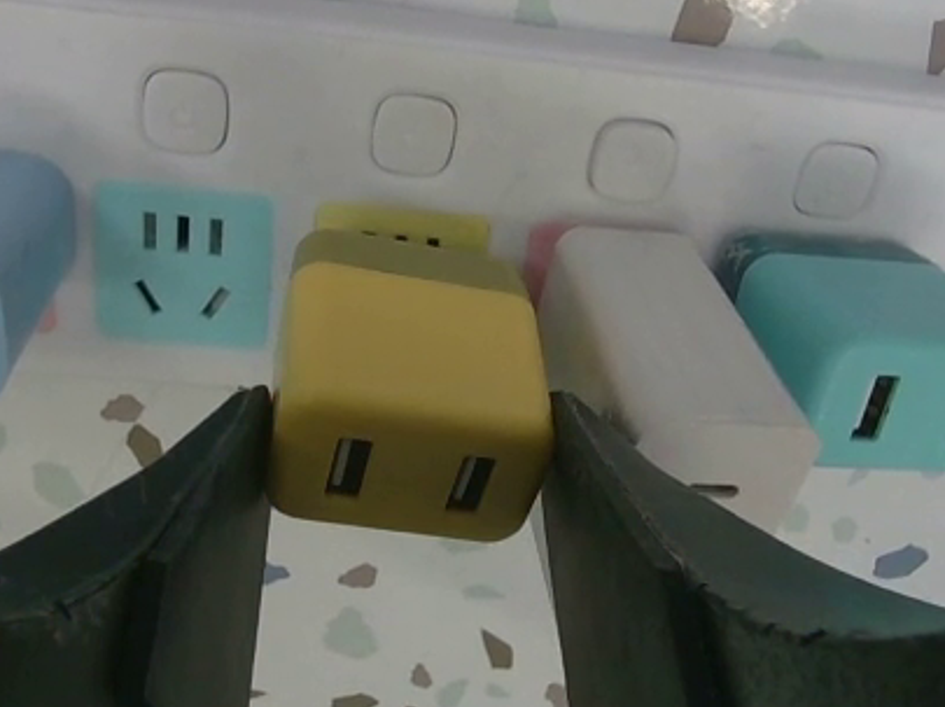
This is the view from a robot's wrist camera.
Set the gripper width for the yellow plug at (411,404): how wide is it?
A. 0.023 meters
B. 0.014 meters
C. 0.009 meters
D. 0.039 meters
D.
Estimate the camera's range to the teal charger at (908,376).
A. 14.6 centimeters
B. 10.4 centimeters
A.
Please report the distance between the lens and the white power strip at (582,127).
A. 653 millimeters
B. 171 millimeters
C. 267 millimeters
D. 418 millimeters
B.
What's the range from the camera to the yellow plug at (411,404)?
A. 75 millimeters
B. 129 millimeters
B.
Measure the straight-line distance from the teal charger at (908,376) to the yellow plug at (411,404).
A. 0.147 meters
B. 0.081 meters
B.
